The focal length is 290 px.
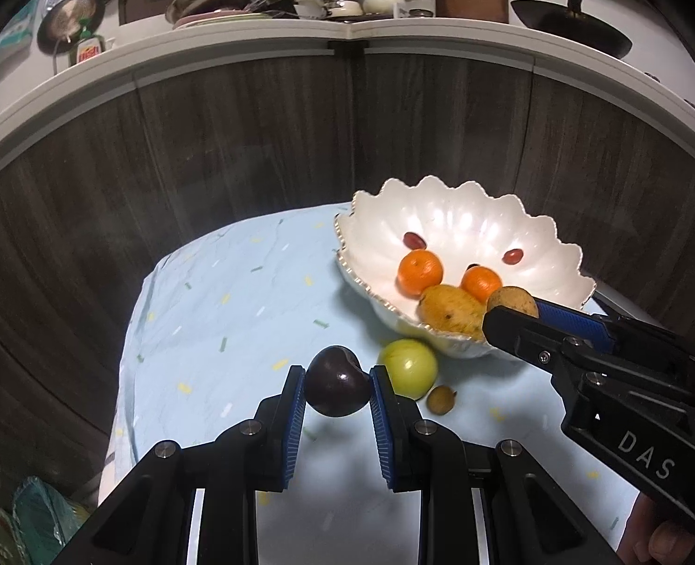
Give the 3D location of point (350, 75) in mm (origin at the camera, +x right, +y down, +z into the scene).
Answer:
(10, -469, 524)

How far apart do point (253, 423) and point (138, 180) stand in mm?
428

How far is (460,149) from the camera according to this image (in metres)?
0.477

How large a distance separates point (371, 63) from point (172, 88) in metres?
0.399

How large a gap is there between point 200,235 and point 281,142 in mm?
234

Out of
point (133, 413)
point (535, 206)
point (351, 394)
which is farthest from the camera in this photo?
point (535, 206)

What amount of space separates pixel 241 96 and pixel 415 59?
12.96 inches

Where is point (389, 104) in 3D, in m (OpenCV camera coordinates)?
(0.091, -0.377, 0.518)

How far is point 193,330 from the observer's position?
0.876ft

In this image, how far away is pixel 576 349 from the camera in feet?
0.234

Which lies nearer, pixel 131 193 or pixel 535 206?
pixel 131 193

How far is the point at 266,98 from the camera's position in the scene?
424mm

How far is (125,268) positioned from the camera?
36.4 cm

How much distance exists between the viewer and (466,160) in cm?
48.1

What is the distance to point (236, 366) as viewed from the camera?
0.781ft

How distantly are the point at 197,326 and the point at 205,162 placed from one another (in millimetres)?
290

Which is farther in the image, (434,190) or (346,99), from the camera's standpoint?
(346,99)

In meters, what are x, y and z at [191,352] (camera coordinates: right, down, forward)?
(-0.154, 0.068, 0.247)

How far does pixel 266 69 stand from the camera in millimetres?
390

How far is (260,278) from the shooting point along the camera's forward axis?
1.081 feet

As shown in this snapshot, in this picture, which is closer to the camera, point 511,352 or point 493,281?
point 511,352

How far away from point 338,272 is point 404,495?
0.802 ft

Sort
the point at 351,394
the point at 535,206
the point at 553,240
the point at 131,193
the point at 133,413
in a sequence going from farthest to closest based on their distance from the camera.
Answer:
the point at 535,206, the point at 131,193, the point at 553,240, the point at 133,413, the point at 351,394
